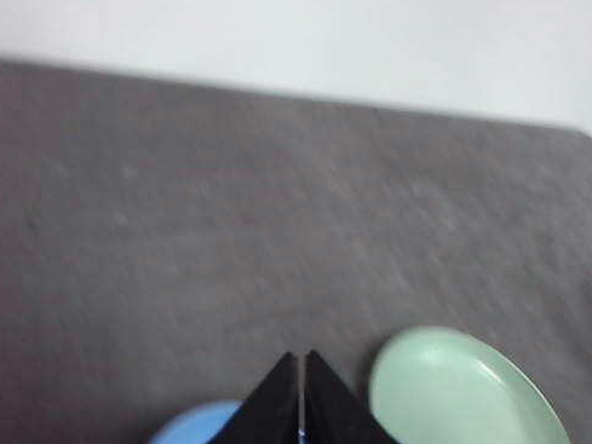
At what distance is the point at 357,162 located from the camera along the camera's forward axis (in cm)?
76.6

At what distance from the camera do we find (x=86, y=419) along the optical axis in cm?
39.6

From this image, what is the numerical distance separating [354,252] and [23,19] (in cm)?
45.7

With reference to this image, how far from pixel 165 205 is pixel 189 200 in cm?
2.9

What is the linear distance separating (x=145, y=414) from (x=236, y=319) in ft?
0.40

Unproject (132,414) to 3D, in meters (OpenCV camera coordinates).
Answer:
(-0.122, 0.144, 0.411)

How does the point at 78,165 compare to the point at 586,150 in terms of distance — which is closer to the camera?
the point at 78,165

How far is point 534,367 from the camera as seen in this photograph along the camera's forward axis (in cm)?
59.9

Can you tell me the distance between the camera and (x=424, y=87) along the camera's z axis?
0.92 meters

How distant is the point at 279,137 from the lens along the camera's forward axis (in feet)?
2.44

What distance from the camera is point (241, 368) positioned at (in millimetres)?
470

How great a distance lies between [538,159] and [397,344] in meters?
0.61

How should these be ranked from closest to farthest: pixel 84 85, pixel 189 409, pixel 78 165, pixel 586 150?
pixel 189 409 < pixel 78 165 < pixel 84 85 < pixel 586 150

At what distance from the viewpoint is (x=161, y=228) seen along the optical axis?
55.3cm

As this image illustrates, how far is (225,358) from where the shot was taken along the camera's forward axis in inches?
18.56

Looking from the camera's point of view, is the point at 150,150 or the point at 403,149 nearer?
the point at 150,150

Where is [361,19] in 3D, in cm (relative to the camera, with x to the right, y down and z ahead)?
(9.2, -28.3, 77.9)
